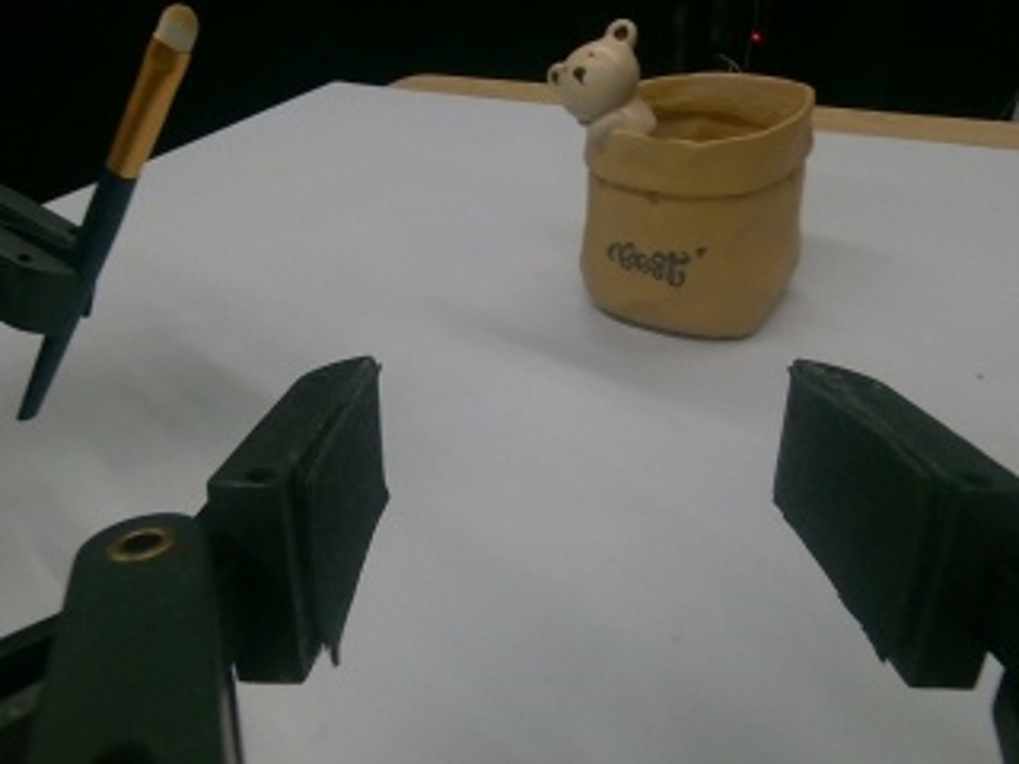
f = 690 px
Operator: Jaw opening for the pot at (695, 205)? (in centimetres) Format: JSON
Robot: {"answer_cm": 7.3}
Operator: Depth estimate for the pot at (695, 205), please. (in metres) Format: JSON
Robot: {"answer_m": 0.225}
